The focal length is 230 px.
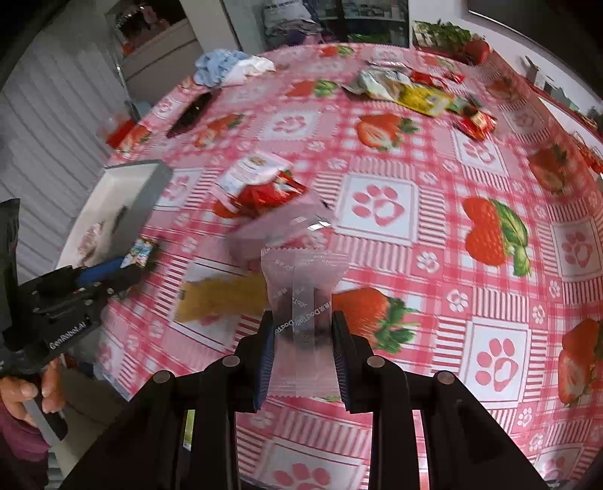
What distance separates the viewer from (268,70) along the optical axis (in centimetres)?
40.1

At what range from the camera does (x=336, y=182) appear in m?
0.22

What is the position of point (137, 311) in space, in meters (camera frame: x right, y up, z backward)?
(-0.181, -0.058, -0.200)

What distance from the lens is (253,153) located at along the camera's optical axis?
243 mm

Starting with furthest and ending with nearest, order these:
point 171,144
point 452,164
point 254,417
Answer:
point 171,144, point 452,164, point 254,417

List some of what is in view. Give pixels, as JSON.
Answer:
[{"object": "clear packet", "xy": [302, 294]}]

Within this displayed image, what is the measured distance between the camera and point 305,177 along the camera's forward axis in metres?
0.23

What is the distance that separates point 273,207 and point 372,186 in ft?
0.32

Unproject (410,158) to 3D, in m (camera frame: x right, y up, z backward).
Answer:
(0.115, 0.107, -0.216)

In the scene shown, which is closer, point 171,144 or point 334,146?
point 334,146

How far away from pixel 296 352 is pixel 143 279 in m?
0.21

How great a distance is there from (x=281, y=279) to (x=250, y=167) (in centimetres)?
15.3

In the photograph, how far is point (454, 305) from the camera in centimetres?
15.1

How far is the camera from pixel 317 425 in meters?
0.13

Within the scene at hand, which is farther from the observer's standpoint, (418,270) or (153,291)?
(153,291)

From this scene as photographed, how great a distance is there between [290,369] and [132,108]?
2.50m

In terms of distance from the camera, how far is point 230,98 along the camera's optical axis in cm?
36.5

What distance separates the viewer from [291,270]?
122 millimetres
